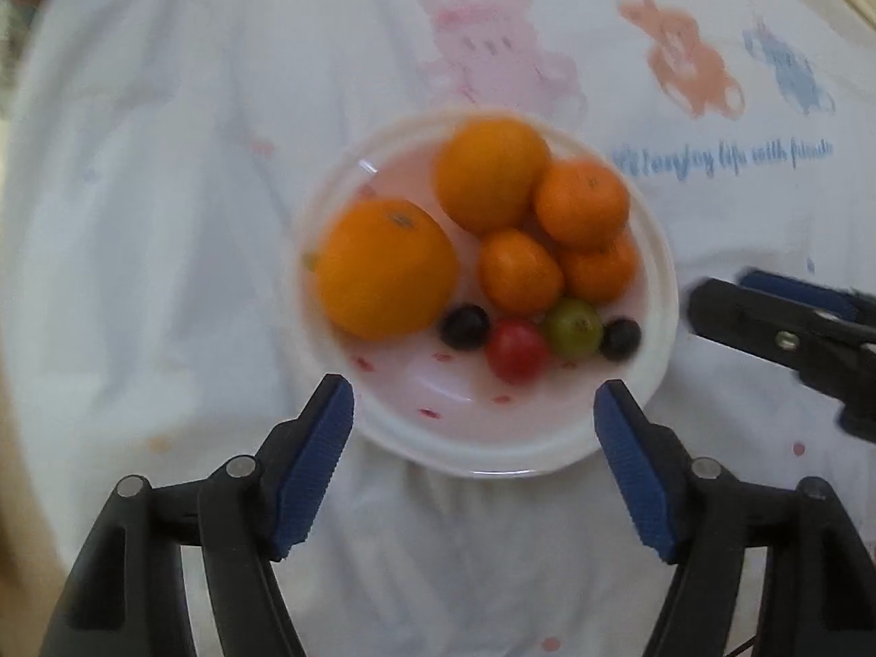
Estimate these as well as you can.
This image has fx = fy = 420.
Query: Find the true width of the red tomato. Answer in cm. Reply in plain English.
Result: I'd put it at 2.9 cm.
